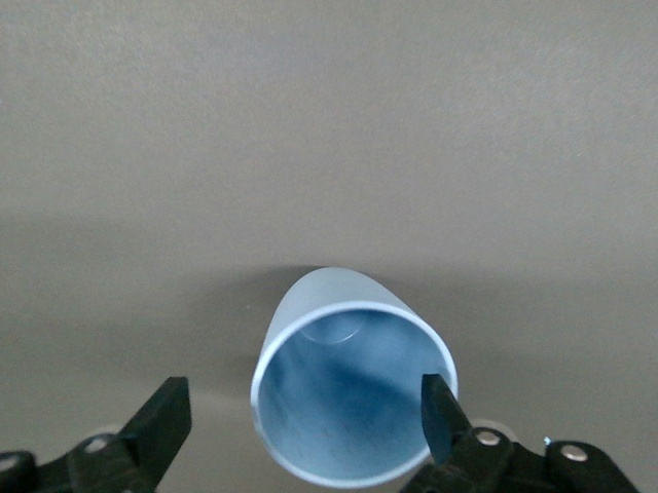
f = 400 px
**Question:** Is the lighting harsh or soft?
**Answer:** Fairly soft and dim

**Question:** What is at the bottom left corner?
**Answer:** It is a black gripper finger with silver screws.

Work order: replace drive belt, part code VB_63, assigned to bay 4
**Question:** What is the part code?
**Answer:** VB_63

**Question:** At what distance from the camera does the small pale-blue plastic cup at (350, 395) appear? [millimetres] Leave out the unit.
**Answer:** 205

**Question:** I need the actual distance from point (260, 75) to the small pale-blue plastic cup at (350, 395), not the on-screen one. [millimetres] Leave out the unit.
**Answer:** 179

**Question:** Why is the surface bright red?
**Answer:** The surface isn't red; it is a plain grey.

